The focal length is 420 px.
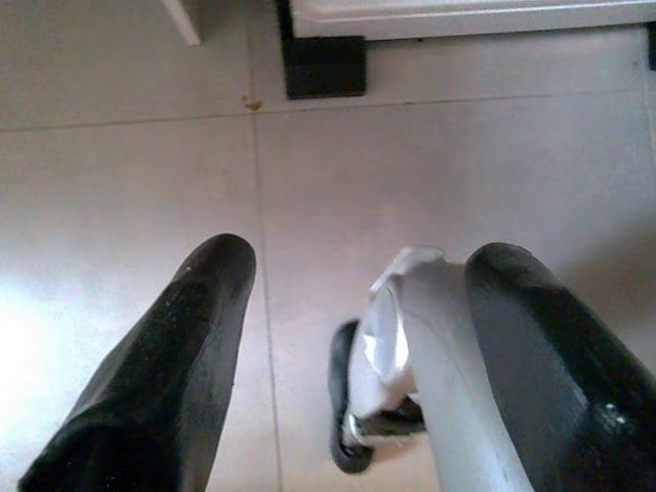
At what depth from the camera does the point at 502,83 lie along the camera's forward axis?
606 mm

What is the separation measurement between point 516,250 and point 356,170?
510mm

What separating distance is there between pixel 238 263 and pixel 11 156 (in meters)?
0.681

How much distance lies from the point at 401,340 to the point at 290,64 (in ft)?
1.513

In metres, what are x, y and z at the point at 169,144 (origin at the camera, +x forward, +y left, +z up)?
(0.595, 0.233, 0.143)

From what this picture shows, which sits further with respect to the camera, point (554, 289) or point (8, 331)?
point (8, 331)

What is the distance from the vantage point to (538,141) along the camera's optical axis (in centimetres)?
60.2

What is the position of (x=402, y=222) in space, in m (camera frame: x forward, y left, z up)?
(0.584, -0.099, 0.029)

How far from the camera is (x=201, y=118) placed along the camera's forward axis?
1.955ft

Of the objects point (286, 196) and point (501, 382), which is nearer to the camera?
point (501, 382)

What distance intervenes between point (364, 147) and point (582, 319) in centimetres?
54.7

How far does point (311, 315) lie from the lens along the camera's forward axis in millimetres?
583

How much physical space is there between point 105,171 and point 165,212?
0.349ft

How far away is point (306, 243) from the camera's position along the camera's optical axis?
1.936ft

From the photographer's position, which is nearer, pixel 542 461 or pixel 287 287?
pixel 542 461

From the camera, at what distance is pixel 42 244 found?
1.908ft

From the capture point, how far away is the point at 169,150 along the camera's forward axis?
59.6 centimetres

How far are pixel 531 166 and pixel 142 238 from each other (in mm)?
566

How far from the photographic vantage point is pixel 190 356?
0.061m

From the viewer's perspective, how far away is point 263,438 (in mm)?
576

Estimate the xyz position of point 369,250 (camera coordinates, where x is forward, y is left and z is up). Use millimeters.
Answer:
(581, -53, -10)
